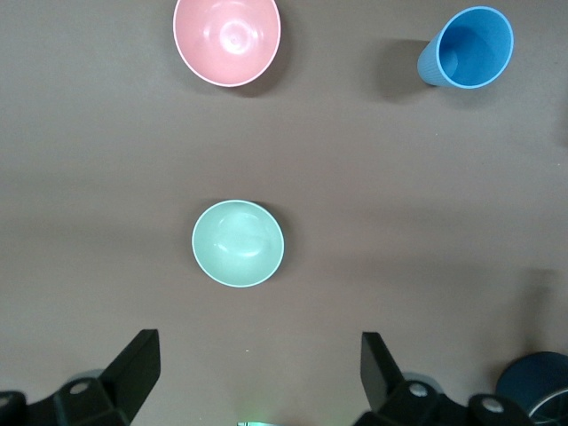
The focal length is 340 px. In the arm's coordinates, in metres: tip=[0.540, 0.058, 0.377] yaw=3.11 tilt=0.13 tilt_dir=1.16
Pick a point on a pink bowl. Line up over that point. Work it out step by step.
Pink bowl: at (227, 39)
Spot straight below the gripper: (288, 194)
Offset right in the picture: about -0.081 m
Offset up in the picture: about 0.223 m
Picture right, in the arm's axes = (cos(yaw), sin(yaw)) = (cos(3.11), sin(3.11)) = (-1.000, 0.032)
Picture up, in the arm's axes = (-sin(yaw), cos(yaw)) = (-0.032, -1.000)
Move = offset right * picture right + offset up * picture up = -0.081 * (-1.000, 0.032) + 0.223 * (-0.032, -1.000) = (0.074, -0.226) m
New position = tip + move = (0.540, 0.058) + (0.074, -0.226) = (0.614, -0.168) m
Length of the move = sqrt(0.074^2 + (-0.226)^2) = 0.238 m
Lined up to begin with (within 0.02 m)? 0.238 >= 0.02, so no
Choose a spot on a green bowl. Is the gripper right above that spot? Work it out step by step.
Green bowl: at (237, 239)
Spot straight below the gripper: (288, 194)
Offset right in the picture: about -0.084 m
Offset up in the picture: about -0.073 m
Picture right, in the arm's axes = (cos(yaw), sin(yaw)) = (cos(3.11), sin(3.11)) = (-1.000, 0.032)
Picture up, in the arm's axes = (-sin(yaw), cos(yaw)) = (-0.032, -1.000)
Move = offset right * picture right + offset up * picture up = -0.084 * (-1.000, 0.032) + (-0.073) * (-0.032, -1.000) = (0.086, 0.070) m
New position = tip + move = (0.540, 0.058) + (0.086, 0.070) = (0.626, 0.128) m
Length of the move = sqrt(0.086^2 + 0.070^2) = 0.111 m
Lined up (within 0.02 m)? 0.111 >= 0.02, so no
